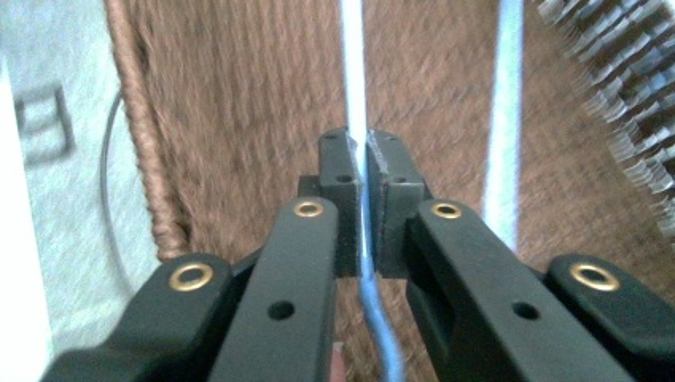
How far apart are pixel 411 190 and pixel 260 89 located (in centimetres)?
15.8

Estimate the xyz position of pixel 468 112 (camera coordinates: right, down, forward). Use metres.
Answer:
(0.087, -0.051, 0.224)

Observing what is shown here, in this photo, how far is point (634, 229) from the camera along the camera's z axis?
0.695 feet

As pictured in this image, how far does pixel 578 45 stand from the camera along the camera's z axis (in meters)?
0.233

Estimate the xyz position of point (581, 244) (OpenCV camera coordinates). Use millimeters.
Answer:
(149, 33, 207)

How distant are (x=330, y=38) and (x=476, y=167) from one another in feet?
0.417

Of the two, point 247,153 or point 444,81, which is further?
point 444,81

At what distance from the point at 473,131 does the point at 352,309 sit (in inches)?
5.28

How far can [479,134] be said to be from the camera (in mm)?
220

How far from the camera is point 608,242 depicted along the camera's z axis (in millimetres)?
209

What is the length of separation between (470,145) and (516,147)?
0.102 feet

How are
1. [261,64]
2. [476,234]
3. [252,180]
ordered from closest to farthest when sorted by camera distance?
[476,234], [252,180], [261,64]

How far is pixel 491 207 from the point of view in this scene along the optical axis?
0.208 meters

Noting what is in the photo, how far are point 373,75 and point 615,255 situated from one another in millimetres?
185

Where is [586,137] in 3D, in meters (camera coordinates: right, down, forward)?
(0.166, -0.035, 0.226)

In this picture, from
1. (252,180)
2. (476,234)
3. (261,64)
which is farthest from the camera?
(261,64)

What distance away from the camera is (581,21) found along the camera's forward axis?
8.90 inches

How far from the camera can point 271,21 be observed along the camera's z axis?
22.9 centimetres

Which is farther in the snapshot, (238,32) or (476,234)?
(238,32)

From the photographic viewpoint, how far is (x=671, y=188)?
20.9 centimetres

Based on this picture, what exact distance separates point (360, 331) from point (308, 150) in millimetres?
106

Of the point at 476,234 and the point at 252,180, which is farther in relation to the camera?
the point at 252,180

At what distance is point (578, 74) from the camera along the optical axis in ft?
0.777
